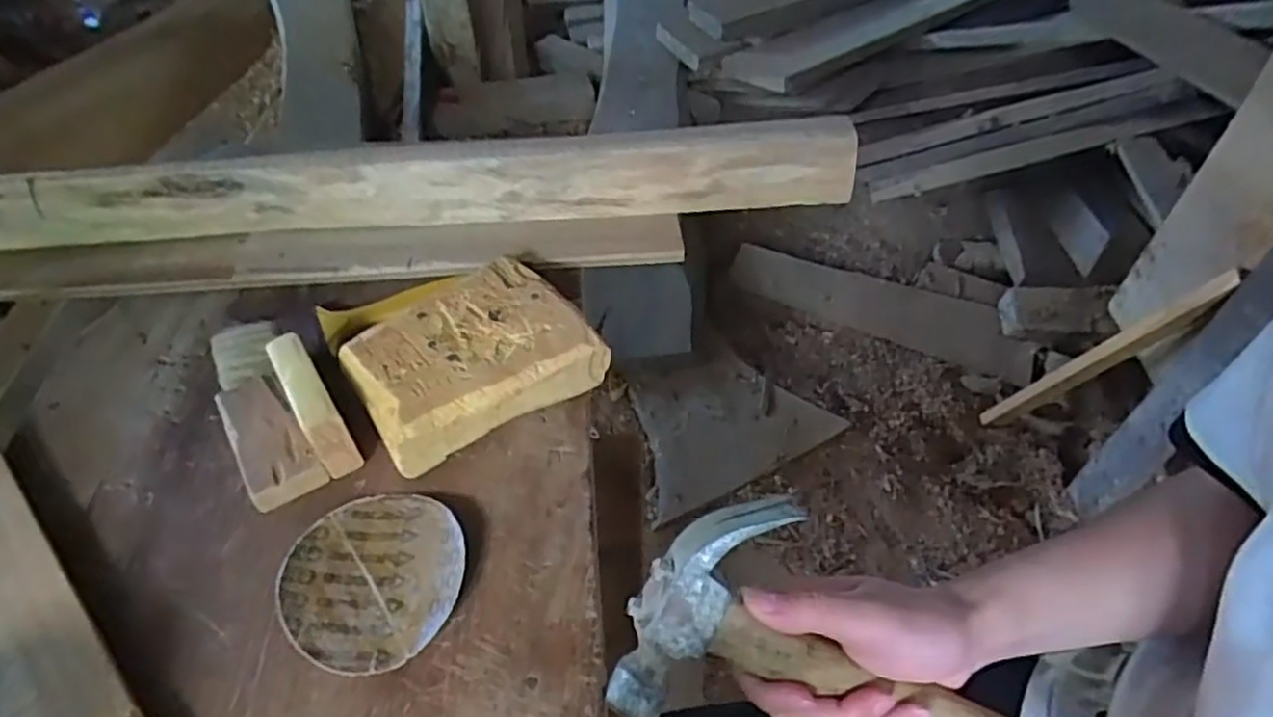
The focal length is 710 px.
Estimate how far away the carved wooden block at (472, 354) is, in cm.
42.9
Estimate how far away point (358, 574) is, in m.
0.351
